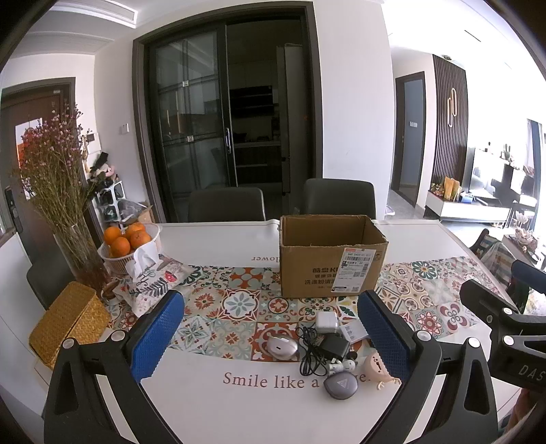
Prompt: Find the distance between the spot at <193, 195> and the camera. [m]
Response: 0.942 metres.

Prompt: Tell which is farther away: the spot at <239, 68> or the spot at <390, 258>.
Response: The spot at <239, 68>.

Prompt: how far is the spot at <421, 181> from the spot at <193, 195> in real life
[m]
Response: 3.019 metres.

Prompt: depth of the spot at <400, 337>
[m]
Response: 0.066 metres.

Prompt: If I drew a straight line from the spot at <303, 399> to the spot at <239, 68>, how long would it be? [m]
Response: 3.788 metres.

